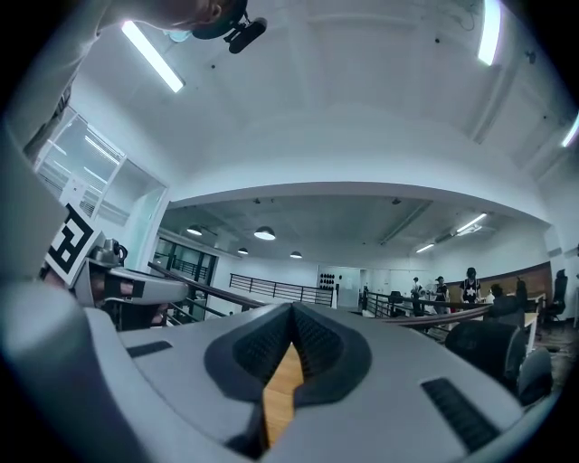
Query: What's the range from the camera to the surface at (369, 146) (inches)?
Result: Roughly 49.8 inches
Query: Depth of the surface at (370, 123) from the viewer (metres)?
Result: Roughly 1.369 metres
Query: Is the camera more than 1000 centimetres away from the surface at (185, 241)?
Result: No
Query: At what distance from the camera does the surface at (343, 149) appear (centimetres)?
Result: Roughly 133.2 centimetres
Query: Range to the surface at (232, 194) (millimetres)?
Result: Roughly 1660 millimetres
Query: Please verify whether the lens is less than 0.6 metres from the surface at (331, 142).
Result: No
